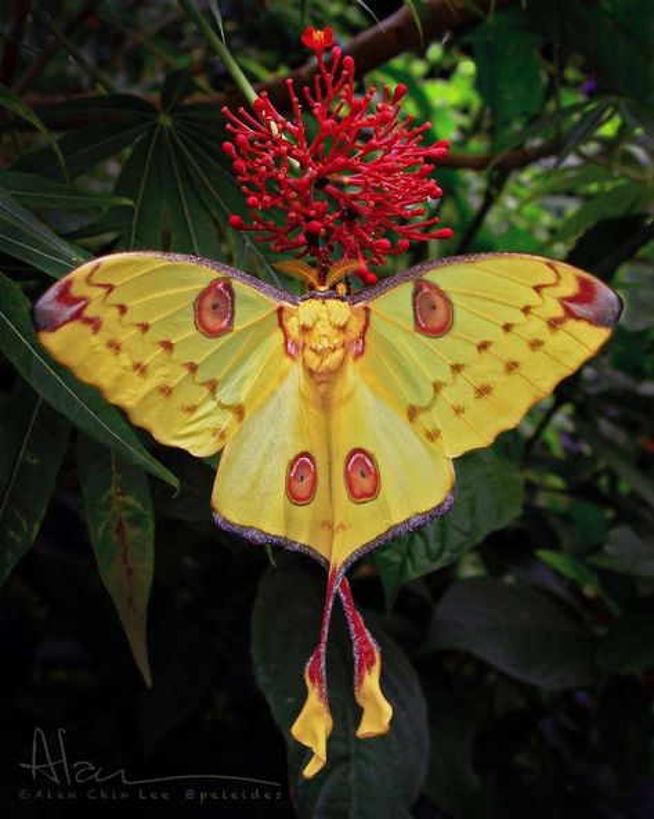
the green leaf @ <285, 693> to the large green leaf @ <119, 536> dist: 0.089 m
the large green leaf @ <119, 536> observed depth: 0.453 m
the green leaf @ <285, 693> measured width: 0.050 m
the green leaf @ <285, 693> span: 0.098 m
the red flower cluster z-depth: 0.438 m
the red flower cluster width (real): 0.063 m
